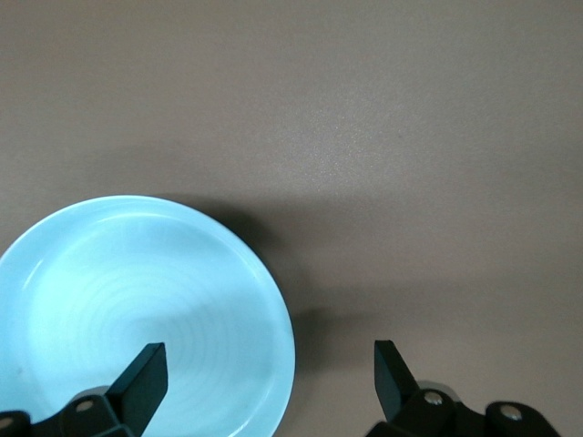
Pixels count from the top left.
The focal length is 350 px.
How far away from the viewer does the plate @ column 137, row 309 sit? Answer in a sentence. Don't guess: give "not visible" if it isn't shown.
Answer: I'd estimate 22.0 cm.
